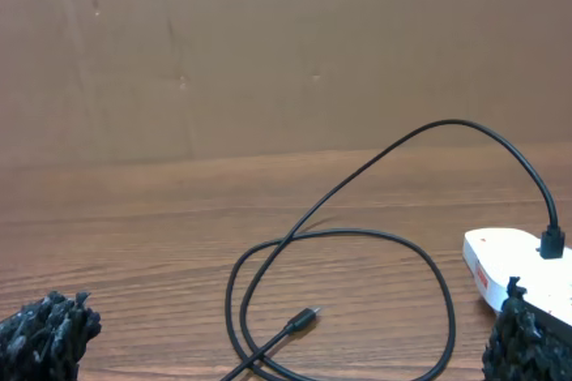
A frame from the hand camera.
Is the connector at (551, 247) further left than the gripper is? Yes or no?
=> No
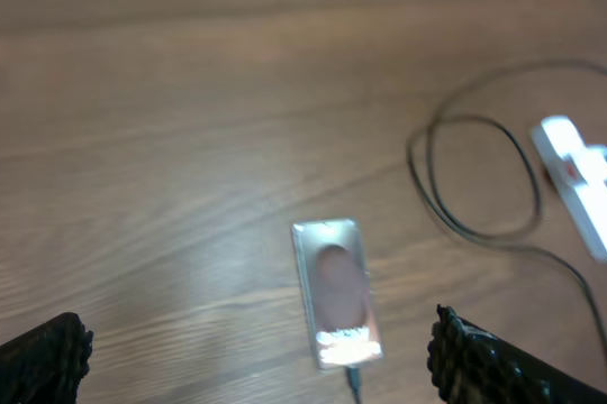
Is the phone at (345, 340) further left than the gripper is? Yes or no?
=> No
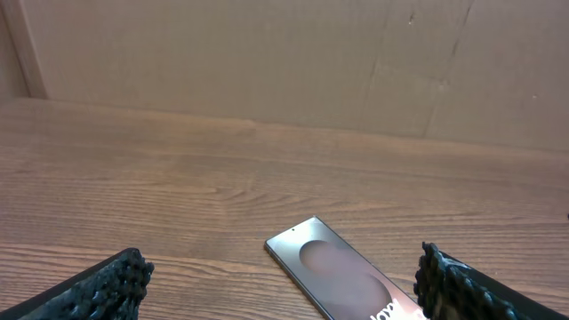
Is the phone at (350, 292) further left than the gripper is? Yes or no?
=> No
